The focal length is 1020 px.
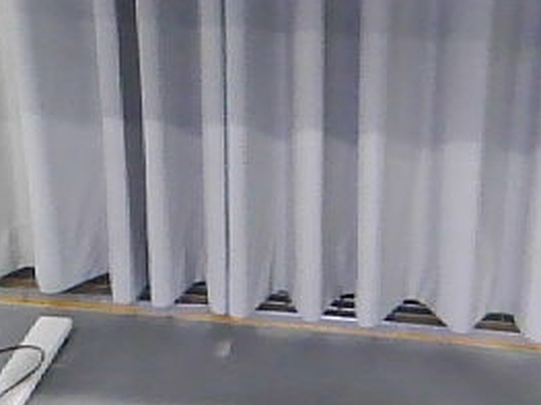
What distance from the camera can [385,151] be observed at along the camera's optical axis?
173.9 centimetres

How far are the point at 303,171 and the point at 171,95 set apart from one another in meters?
0.261

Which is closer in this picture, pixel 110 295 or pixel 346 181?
pixel 346 181

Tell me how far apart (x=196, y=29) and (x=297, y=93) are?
0.198m

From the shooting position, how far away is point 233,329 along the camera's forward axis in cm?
191.5

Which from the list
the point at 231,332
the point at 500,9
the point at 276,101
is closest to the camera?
the point at 500,9

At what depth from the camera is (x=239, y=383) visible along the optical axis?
1.757 metres

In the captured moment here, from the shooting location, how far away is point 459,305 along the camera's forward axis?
6.034ft

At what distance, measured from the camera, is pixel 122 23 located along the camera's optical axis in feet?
5.729

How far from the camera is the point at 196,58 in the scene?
5.732 feet

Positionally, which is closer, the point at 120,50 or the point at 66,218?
the point at 120,50

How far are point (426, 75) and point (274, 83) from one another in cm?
25.8

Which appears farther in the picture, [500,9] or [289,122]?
[289,122]

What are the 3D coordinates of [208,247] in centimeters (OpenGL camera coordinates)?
(-11.2, -8.4, -187.1)

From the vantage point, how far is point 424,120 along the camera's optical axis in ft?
5.727

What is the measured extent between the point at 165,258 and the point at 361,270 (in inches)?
14.21

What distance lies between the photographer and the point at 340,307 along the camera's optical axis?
192.1cm

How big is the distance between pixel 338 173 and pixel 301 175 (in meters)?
0.070

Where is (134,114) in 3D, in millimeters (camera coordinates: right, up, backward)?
(-235, 154, -1807)

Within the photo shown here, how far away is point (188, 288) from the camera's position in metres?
1.978

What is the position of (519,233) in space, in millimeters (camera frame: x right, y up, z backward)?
(447, -56, -1799)

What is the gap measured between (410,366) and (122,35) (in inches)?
30.00

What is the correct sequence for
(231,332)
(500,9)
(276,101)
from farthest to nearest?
(231,332)
(276,101)
(500,9)
